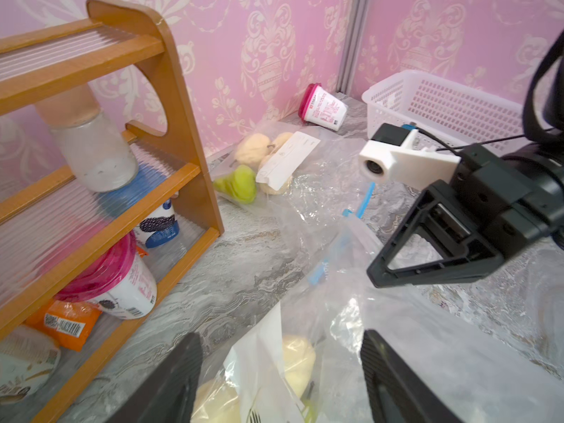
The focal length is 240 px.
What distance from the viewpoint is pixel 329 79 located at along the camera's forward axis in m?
0.769

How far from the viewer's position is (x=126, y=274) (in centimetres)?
26.0

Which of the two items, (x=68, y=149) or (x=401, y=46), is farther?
(x=401, y=46)

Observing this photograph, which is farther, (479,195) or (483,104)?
(483,104)

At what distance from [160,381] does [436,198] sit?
197 mm

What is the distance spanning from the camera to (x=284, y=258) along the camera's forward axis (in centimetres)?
40.8

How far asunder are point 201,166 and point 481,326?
1.465 feet

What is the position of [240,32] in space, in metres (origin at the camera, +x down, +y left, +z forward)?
(-0.342, 0.084, 0.478)

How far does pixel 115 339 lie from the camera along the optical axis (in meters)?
0.307

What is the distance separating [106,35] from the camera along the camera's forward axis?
219 mm

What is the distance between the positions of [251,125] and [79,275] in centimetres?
50.3

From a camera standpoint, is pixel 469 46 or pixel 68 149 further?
pixel 469 46

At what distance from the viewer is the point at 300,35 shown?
59.1 centimetres

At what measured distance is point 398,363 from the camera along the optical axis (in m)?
0.075

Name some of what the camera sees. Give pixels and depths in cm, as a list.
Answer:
- bag [404,329]: 34.2 cm
- yellow pear [298,360]: 26.1 cm

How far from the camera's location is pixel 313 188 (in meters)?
0.510

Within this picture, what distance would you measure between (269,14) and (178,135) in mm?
391

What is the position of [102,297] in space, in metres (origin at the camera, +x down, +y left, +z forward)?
(0.087, 0.196, 0.260)
